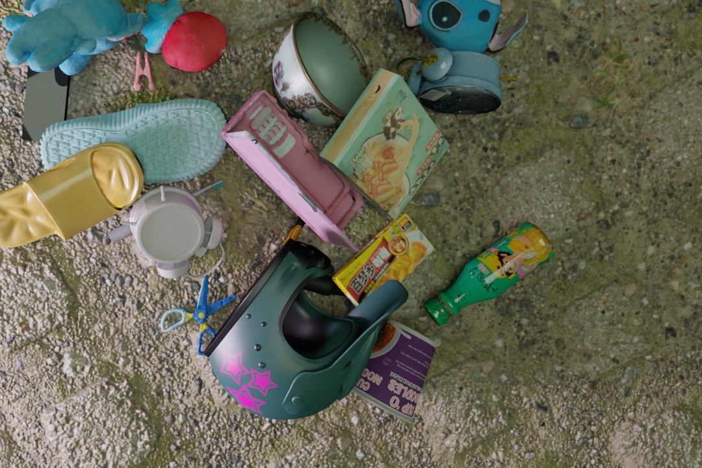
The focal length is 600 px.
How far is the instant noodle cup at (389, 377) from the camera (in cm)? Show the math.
Opposite edges: (417, 332), (380, 408)
Physical span across the line of sight ≈ 12.9 cm
Span in the image = √((417 - 380)² + (408 - 332)²) = 85 px
Distance = focal length · physical span / span in the image = 600 · 12.9 / 85 = 91.1 cm
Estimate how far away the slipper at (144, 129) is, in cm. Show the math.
Opposite edges: (39, 148), (226, 124)
Physical span across the line of sight ≈ 26.9 cm
Span in the image = √((226 - 39)² + (148 - 124)²) = 189 px
Distance = focal length · physical span / span in the image = 600 · 26.9 / 189 = 85.4 cm
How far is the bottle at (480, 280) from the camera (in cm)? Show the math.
Opposite edges: (430, 316), (545, 234)
Physical span across the line of sight ≈ 21.8 cm
Span in the image = √((545 - 430)² + (316 - 234)²) = 141 px
Distance = focal length · physical span / span in the image = 600 · 21.8 / 141 = 92.8 cm
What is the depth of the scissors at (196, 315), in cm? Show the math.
Opposite edges: (235, 294), (198, 354)
Physical span across the line of sight ≈ 10.9 cm
Span in the image = √((235 - 198)² + (354 - 294)²) = 70 px
Distance = focal length · physical span / span in the image = 600 · 10.9 / 70 = 93.4 cm
